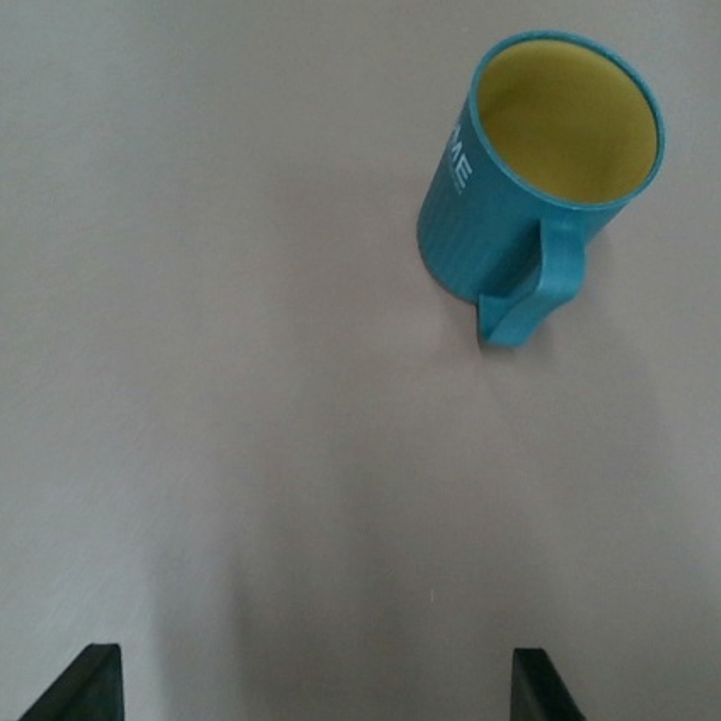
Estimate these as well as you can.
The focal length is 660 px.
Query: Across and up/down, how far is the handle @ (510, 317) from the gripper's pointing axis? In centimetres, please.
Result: Go 7.3 cm right and 9.1 cm up.
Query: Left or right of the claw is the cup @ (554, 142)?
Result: That's right.
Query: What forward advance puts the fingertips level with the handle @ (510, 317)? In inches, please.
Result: About 4.8 in, forward only.
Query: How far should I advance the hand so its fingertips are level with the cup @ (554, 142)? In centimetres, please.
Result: Close to 15.8 cm.
